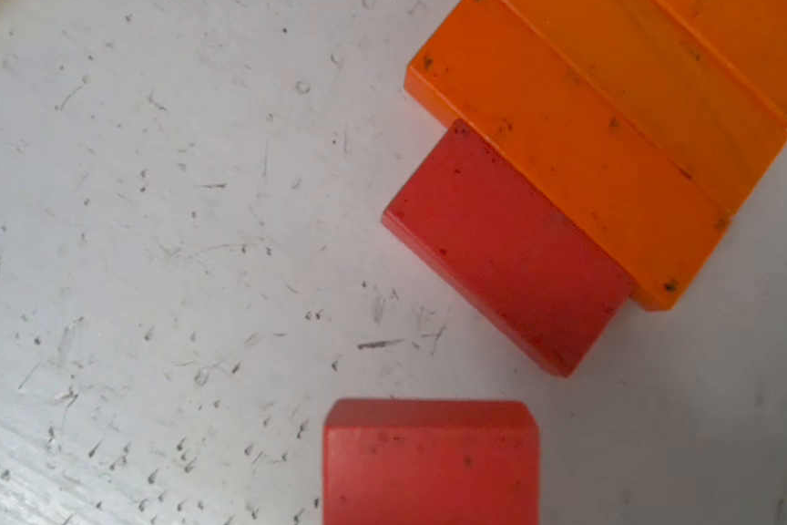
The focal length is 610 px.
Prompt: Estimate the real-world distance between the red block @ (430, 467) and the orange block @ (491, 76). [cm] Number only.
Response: 10.5

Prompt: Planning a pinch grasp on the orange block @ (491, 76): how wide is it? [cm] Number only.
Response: 2.9

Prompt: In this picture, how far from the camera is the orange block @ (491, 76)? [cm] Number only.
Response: 15.6

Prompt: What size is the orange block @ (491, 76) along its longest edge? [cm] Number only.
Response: 8.8

